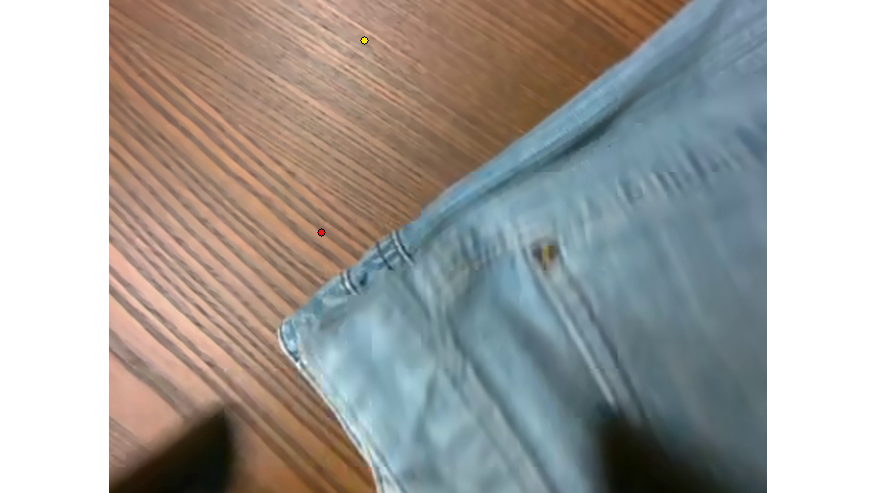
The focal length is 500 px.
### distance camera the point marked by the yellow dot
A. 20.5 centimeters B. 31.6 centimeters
A. 20.5 centimeters

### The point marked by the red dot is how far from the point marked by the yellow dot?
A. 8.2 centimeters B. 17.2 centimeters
A. 8.2 centimeters

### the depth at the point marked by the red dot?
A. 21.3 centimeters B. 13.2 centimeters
A. 21.3 centimeters

